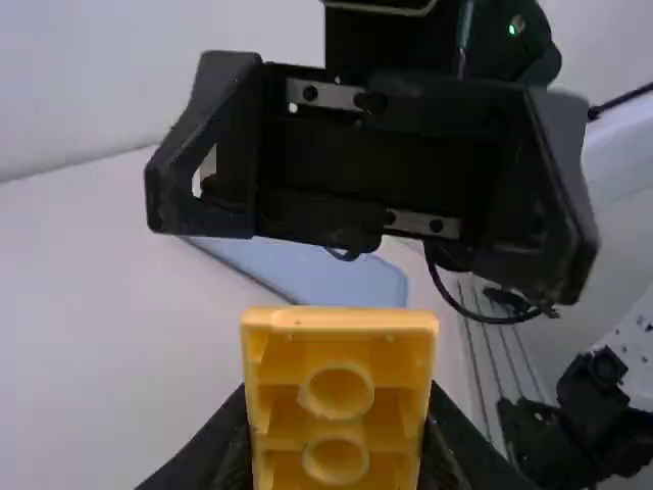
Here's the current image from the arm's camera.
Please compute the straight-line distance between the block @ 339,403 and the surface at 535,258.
Around 0.061m

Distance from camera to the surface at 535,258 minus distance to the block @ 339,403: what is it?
Around 0.027m

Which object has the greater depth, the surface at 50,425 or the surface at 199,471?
The surface at 50,425

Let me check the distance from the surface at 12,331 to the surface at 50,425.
Around 0.098m

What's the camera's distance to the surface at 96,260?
Around 0.447m

